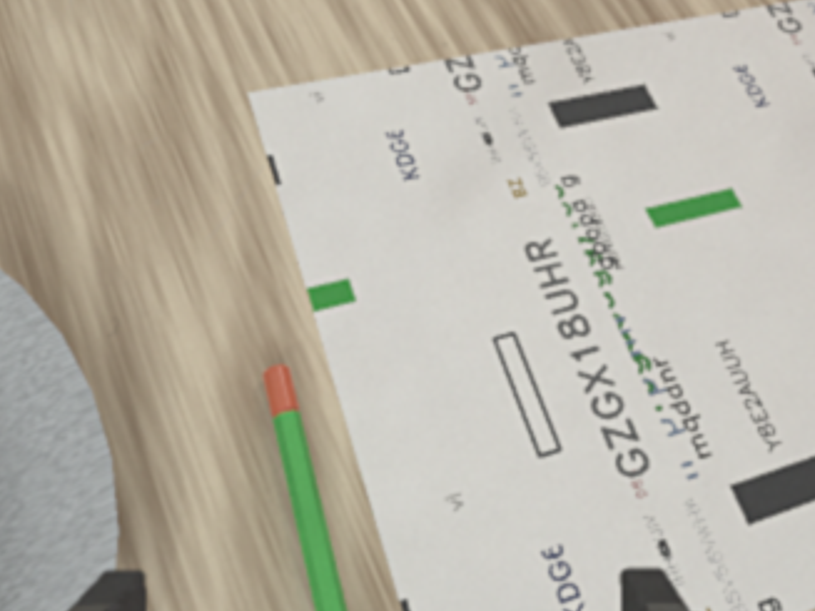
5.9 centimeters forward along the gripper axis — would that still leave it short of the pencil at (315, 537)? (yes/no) yes
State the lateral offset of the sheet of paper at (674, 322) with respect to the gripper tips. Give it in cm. Something like 8.7 centimeters to the right.
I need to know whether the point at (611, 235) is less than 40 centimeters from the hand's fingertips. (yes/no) yes
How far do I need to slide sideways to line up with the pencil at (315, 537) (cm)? Estimate: 2.3 centimeters to the left.
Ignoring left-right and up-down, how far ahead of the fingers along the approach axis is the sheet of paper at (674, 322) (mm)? Approximately 144 millimeters.
